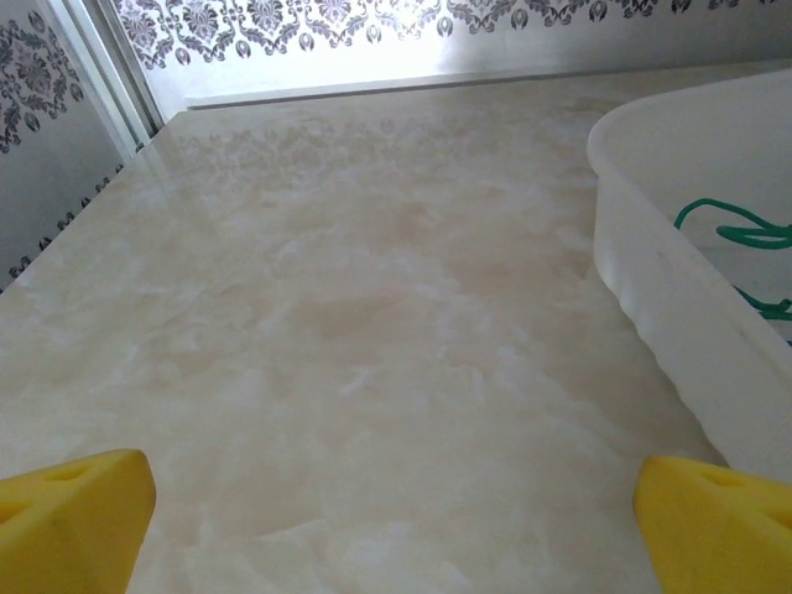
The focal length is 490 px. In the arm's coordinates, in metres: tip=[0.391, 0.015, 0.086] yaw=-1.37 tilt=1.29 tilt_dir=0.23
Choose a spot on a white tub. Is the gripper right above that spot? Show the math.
White tub: pixel (668, 297)
Spot straight below the gripper: below the image
Gap right in the image: about 0.093 m
Gap up in the image: about 0.079 m
Image right, in the arm's axes = (cos(yaw), sin(yaw)) = (cos(-1.37), sin(-1.37)) = (0.199, -0.980)
Image up, in the arm's axes = (-sin(yaw), cos(yaw)) = (0.980, 0.199)
Move = gap right * image right + gap up * image up = 0.093 * (0.199, -0.980) + 0.079 * (0.980, 0.199) = (0.096, -0.075) m
Goal = tip + move = (0.391, 0.015) + (0.096, -0.075) = (0.487, -0.060) m
Length of the move = sqrt(0.096^2 + (-0.075)^2) = 0.122 m
Lined up (within 0.02 m)? 0.122 >= 0.02, so no
